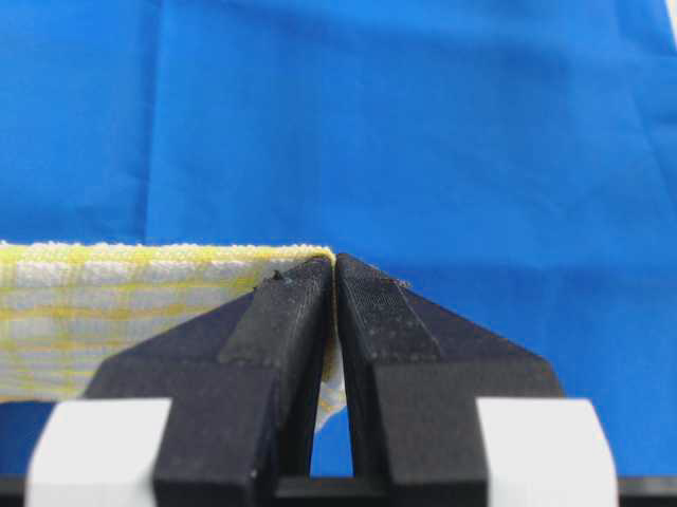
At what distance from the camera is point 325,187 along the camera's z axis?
0.313m

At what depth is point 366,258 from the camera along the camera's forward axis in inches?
11.83

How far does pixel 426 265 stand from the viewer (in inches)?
12.01

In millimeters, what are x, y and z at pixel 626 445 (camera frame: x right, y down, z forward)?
(128, 84, 286)

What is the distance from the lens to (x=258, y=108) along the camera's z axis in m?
0.325

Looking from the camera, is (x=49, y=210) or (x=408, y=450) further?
(x=49, y=210)

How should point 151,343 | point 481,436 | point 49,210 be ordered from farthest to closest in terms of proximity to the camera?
point 49,210
point 151,343
point 481,436

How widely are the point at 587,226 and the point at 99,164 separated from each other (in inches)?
9.15

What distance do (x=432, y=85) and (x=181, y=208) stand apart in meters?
0.150

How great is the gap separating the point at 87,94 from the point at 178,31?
5.8 centimetres

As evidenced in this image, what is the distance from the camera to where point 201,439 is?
7.5 centimetres

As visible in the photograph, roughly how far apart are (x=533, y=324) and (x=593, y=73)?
0.541 ft

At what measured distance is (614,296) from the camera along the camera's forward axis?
317 millimetres

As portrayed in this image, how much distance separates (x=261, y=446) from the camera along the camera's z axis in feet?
0.257

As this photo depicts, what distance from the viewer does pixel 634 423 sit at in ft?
0.955

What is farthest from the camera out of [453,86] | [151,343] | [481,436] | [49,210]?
[453,86]

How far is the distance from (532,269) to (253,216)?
5.20 inches

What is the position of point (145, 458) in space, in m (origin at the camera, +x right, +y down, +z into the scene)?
(-0.019, 0.022, 0.072)

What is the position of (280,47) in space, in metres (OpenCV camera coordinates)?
(-0.023, -0.103, 0.343)

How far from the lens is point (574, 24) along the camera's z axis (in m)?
0.393

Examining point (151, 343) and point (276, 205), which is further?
point (276, 205)

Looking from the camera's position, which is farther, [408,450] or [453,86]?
[453,86]

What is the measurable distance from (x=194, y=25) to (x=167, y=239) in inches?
4.74
